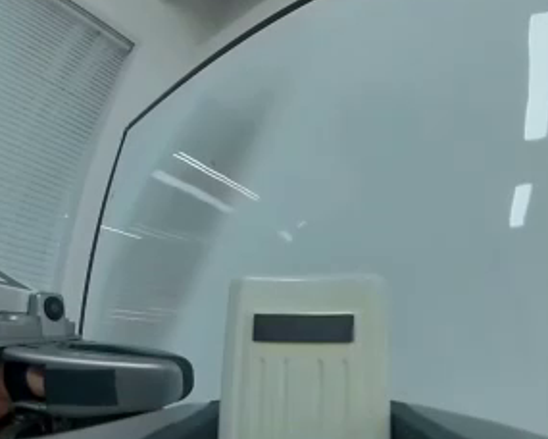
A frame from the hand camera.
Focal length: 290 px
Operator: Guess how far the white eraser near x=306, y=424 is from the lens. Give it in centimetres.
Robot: 7.0 cm
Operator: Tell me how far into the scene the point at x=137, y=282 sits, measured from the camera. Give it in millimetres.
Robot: 433 mm
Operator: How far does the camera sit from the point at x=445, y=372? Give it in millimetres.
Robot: 150 mm
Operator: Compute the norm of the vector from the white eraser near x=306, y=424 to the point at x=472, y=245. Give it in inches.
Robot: 6.5 in
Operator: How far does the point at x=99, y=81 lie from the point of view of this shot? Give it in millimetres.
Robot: 1052 mm
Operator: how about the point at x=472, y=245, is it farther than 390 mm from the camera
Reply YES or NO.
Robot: NO
